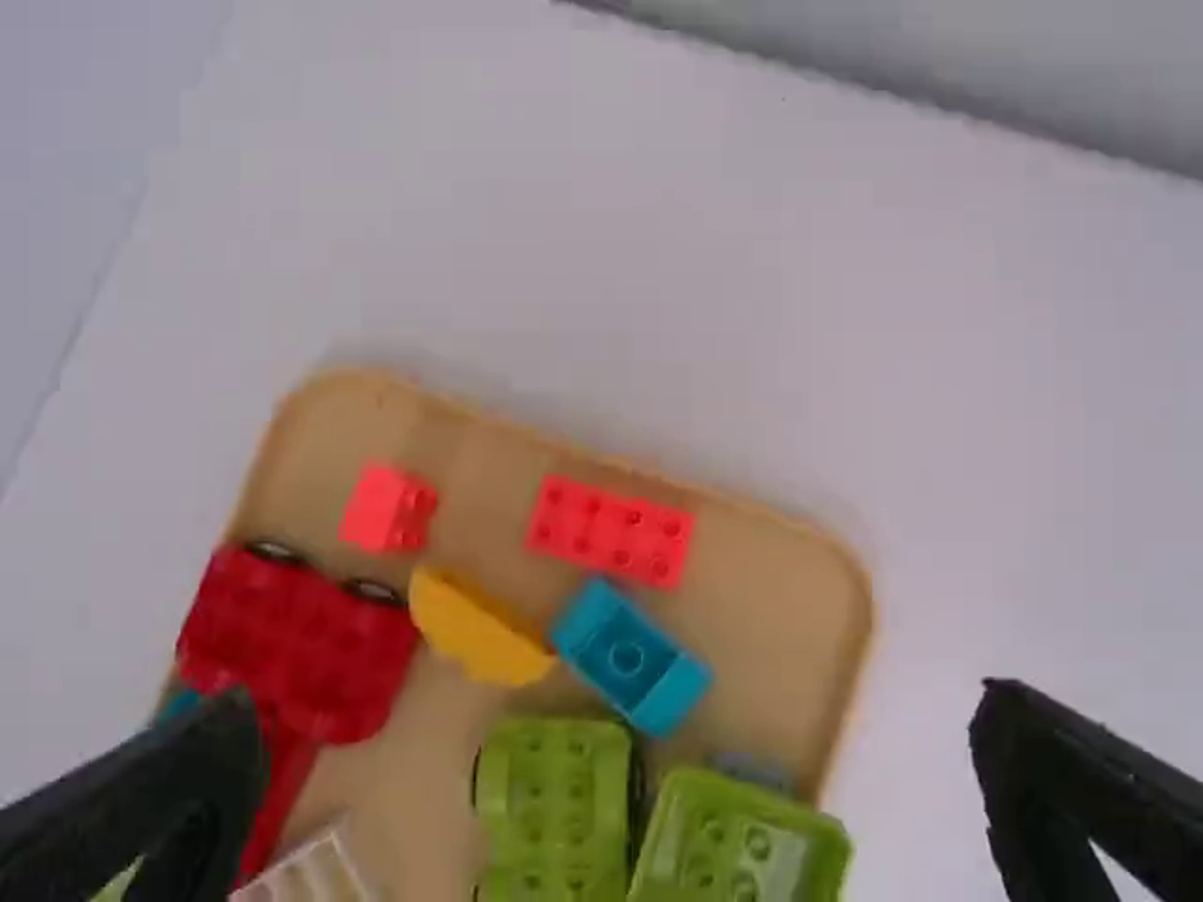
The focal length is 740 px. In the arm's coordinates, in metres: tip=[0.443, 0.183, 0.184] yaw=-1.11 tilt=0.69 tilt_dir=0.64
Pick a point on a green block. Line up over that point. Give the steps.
Green block: at (741, 846)
Going straight down, the gripper lands at: (692, 658)
Gap right in the image ≈ 0.016 m
Gap up in the image ≈ -0.063 m
Image right, in the arm's axes = (cos(yaw), sin(yaw)) = (cos(-1.11), sin(-1.11)) = (0.445, -0.896)
Image up, in the arm's axes = (-sin(yaw), cos(yaw)) = (0.896, 0.445)
Move = gap right × image right + gap up × image up = 0.016 × (0.445, -0.896) + (-0.063) × (0.896, 0.445) = (-0.049, -0.042) m
Goal = tip + move = (0.443, 0.183) + (-0.049, -0.042) = (0.394, 0.141) m
Length of the move = √((-0.049)² + (-0.042)²) = 0.065 m
Lined up to begin with (within 0.02 m)? 0.065 ≥ 0.02, so no
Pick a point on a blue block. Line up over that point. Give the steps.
Blue block: at (632, 658)
Going straight down, the gripper lands at: (692, 658)
Gap right in the image ≈ -0.023 m
Gap up in the image ≈ 0.000 m
Image right, in the arm's axes = (cos(yaw), sin(yaw)) = (cos(-1.11), sin(-1.11)) = (0.445, -0.896)
Image up, in the arm's axes = (-sin(yaw), cos(yaw)) = (0.896, 0.445)
Move = gap right × image right + gap up × image up = -0.023 × (0.445, -0.896) + 0.000 × (0.896, 0.445) = (-0.010, 0.021) m
Goal = tip + move = (0.443, 0.183) + (-0.010, 0.021) = (0.433, 0.204) m
Length of the move = √((-0.010)² + 0.021²) = 0.023 m
Lined up to begin with (within 0.02 m)? 0.023 ≥ 0.02, so no
